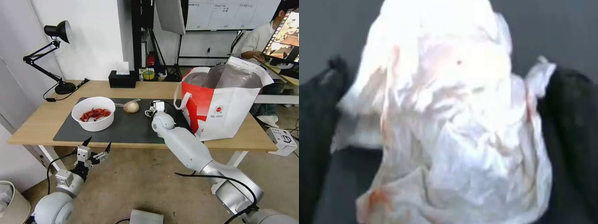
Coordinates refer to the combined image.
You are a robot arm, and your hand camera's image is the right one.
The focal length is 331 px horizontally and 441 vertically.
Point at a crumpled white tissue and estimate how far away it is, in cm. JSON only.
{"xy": [450, 124], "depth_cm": 8.7}
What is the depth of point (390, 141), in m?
0.090
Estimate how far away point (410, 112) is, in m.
0.089
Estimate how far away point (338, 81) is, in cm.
10.9
